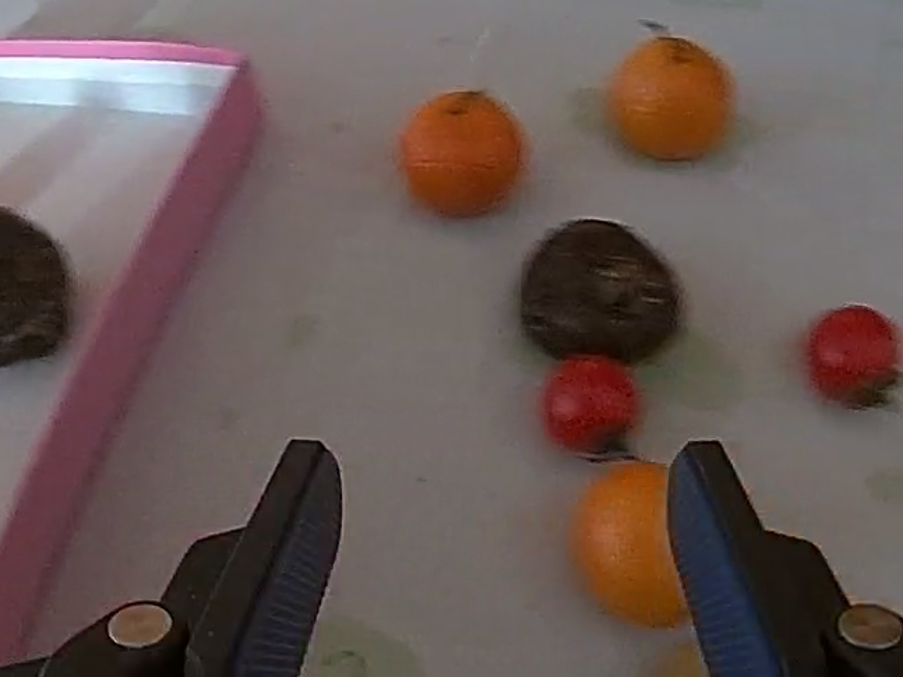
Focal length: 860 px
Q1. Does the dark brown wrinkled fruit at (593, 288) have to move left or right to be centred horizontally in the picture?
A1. left

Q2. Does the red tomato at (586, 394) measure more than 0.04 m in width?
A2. nope

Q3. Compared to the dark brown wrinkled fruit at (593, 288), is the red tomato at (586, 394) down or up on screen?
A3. down

